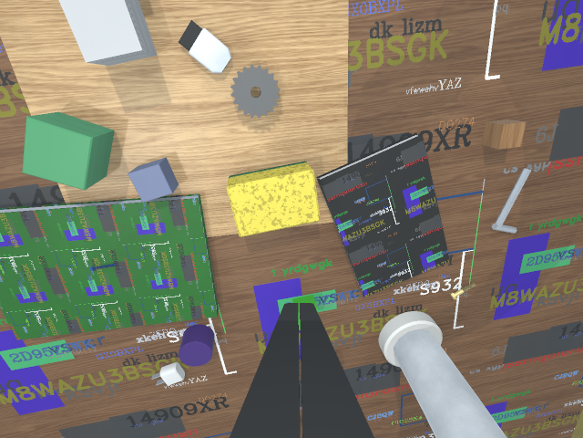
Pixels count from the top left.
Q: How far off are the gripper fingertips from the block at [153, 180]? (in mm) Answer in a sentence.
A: The Euclidean distance from the gripper fingertips to the block at [153, 180] is 214 mm.
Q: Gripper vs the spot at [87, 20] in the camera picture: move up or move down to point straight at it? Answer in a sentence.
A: To be aimed dead at the spot at [87, 20], I should move in my camera view up.
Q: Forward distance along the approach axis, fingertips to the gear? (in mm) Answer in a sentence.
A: Moving straight along its axis, the tool tip reaches the level of the gear after 181 mm.
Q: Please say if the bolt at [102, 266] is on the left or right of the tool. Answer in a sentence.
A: Relative to my fingers, the bolt at [102, 266] is on my left.
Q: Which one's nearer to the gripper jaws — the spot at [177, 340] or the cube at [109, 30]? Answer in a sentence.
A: If you compare the spot at [177, 340] and the cube at [109, 30], the one nearest the gripper jaws is the cube at [109, 30].
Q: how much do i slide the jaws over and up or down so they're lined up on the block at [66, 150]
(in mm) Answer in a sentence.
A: Lining the jaws up with the block at [66, 150] requires a translation of 193 mm to the left and 61 mm up.
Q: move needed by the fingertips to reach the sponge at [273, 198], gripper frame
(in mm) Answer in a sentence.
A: The end effector reaches the sponge at [273, 198] with its fingertips after moving 24 mm to the left, 10 mm up and 170 mm forward.
